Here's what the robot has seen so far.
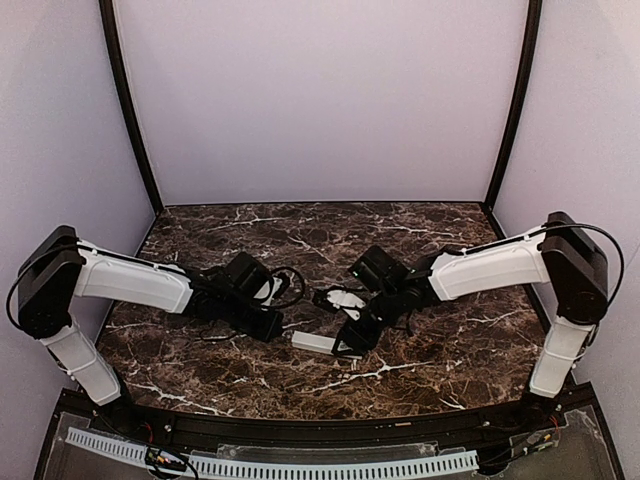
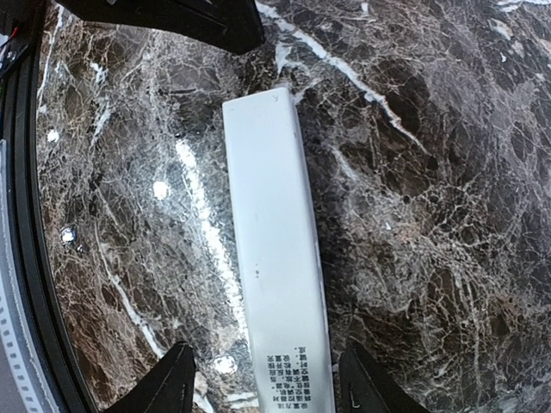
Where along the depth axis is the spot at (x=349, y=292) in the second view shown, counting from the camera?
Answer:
12.0 cm
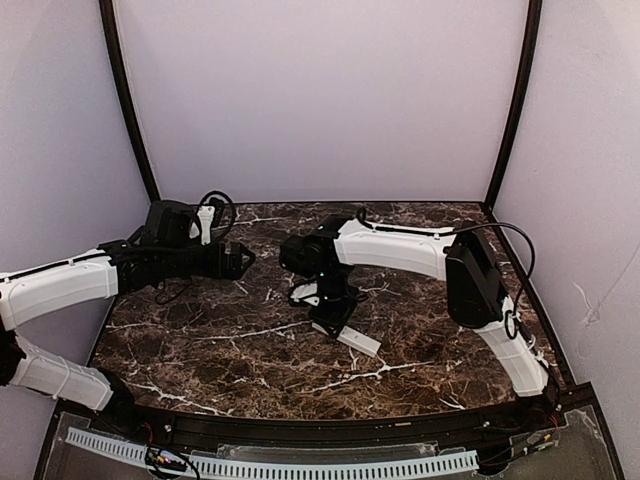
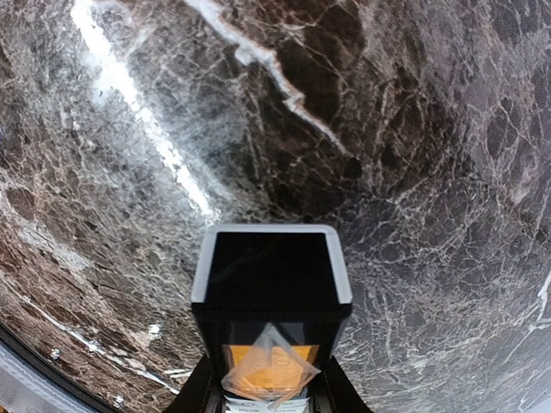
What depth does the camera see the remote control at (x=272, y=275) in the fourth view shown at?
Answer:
5.6 cm
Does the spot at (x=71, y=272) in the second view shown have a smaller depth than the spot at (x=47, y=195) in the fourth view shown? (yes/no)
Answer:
no
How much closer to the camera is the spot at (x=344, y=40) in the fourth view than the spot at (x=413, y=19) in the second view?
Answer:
6.1 cm
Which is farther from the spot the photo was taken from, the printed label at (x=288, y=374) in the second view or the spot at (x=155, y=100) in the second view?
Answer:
the spot at (x=155, y=100) in the second view
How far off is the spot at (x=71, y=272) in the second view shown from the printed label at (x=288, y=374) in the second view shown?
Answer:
15.5 cm
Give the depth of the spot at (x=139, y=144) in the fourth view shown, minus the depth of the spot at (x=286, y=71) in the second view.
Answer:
-6.1 cm
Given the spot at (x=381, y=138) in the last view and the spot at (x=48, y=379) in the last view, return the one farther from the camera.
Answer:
the spot at (x=48, y=379) in the last view
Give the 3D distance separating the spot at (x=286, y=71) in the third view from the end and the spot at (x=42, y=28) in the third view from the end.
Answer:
31.1 cm
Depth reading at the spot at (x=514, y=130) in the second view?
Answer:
10.5 cm
